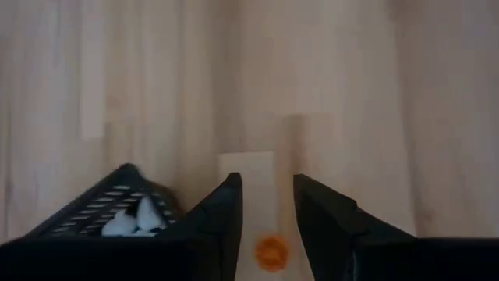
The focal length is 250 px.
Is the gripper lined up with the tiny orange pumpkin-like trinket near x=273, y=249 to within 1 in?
no
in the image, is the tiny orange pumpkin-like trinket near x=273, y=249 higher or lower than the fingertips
Lower.
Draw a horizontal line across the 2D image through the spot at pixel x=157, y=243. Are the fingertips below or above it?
Above.
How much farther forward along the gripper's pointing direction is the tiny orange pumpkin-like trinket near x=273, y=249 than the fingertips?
46 mm.
